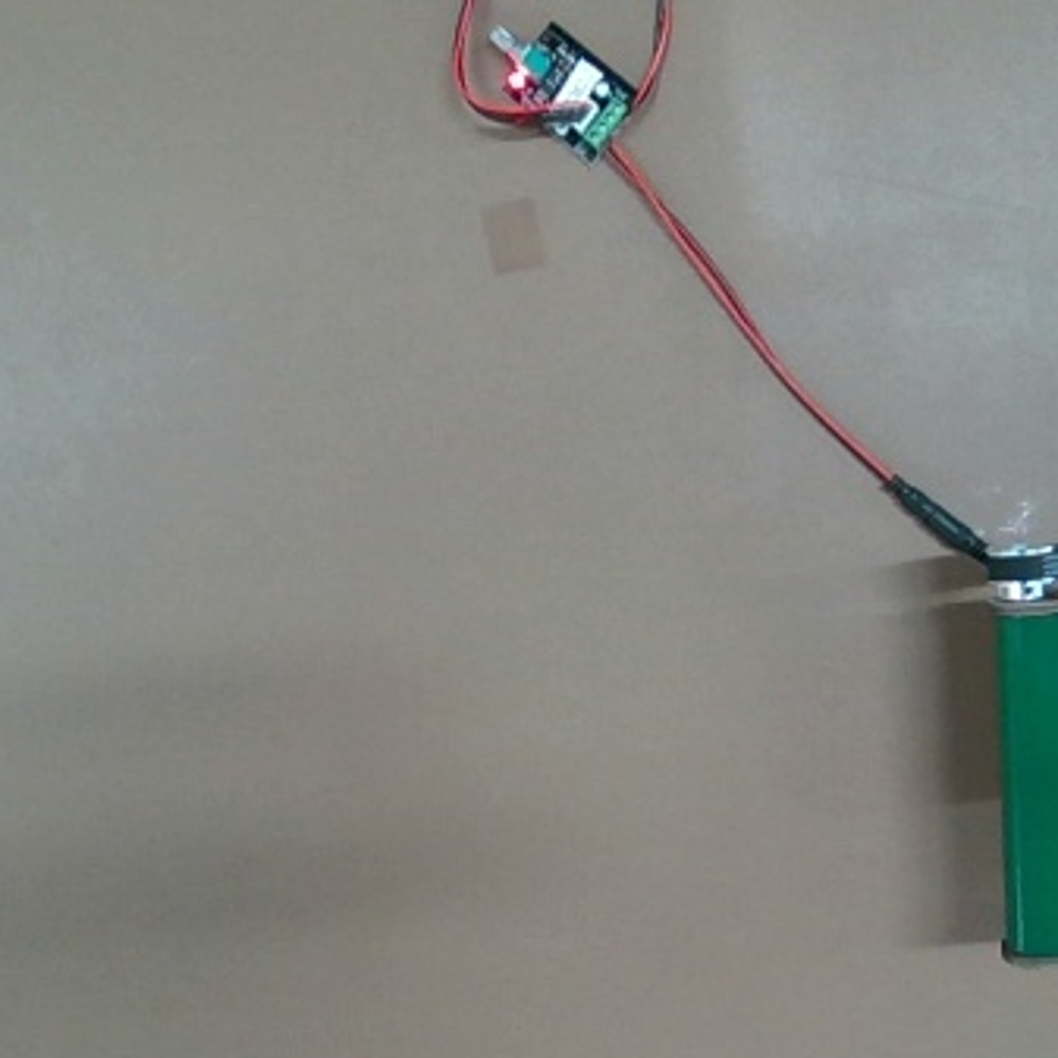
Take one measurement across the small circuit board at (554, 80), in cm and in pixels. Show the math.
Real span ≈ 6.7 cm
Endpoints: (495, 31), (616, 131)
Span in the image = sqrt((616 - 495)^2 + (131 - 31)^2) = 157 px
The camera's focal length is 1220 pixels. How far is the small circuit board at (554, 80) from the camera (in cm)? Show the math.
Depth = focal length * real span / span in the image = 1220 * 6.7 / 157 = 52.1 cm
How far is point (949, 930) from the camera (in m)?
0.591
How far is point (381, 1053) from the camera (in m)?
0.610
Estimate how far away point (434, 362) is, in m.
0.546
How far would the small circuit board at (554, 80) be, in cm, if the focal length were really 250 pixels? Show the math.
Depth = focal length * real span / span in the image = 250 * 6.7 / 157 = 10.7 cm
